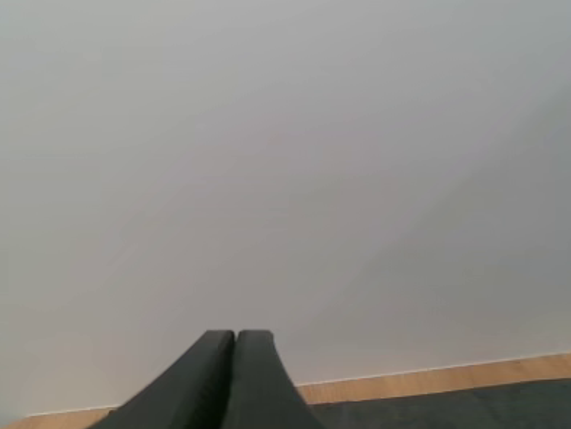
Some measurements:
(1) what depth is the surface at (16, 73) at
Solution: 47 cm
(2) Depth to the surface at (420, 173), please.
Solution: 50 cm
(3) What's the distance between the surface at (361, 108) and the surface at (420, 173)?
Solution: 8 cm
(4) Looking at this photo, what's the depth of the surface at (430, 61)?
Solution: 46 cm
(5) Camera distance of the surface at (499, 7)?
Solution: 45 cm
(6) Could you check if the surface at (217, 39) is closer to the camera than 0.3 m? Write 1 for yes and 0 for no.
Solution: 0
